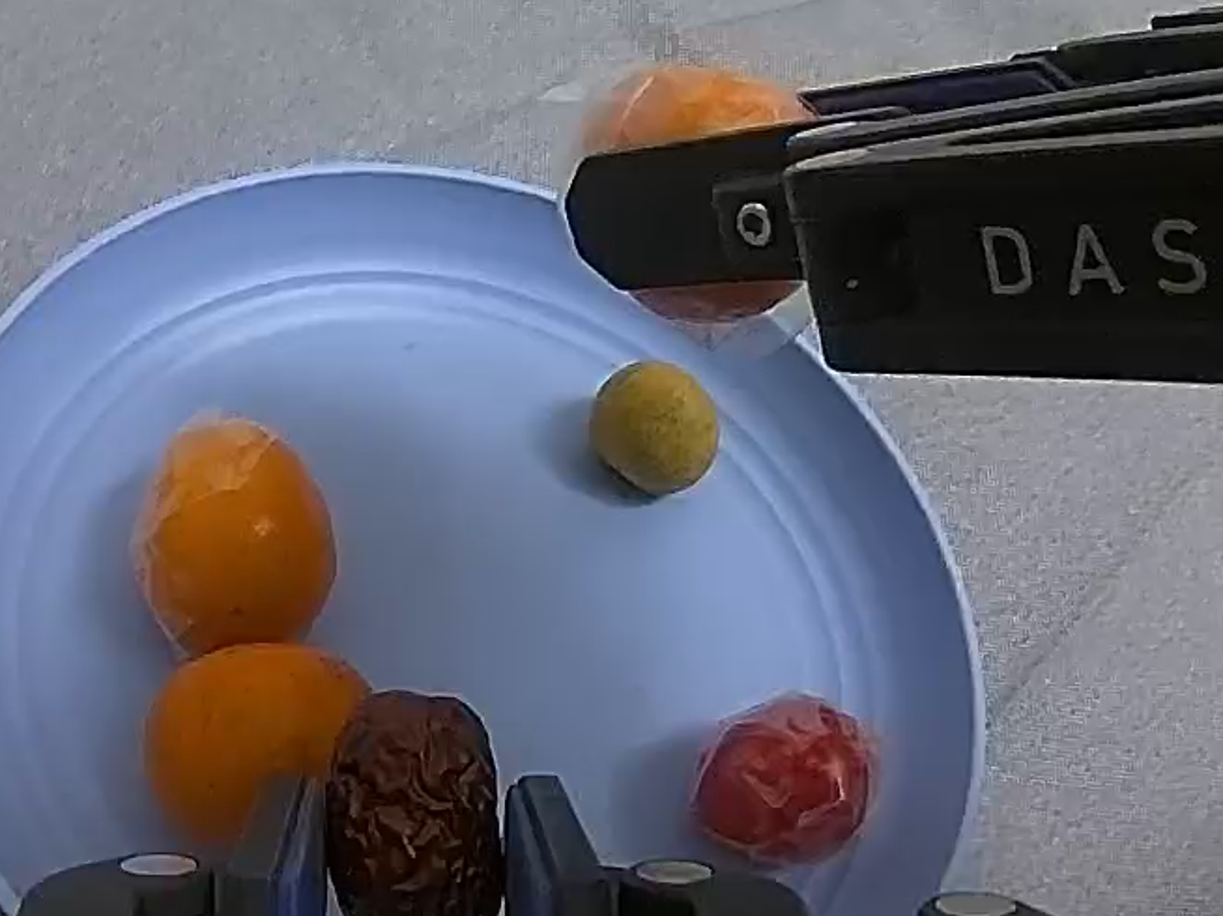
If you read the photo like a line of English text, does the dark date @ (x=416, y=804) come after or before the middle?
before

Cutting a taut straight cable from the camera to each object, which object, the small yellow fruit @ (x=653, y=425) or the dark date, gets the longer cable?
the small yellow fruit

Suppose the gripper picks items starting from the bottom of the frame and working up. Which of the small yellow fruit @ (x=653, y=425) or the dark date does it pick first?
the dark date

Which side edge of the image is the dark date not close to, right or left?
right

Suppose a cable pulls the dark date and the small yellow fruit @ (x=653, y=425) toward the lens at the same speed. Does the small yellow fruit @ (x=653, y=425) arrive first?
no

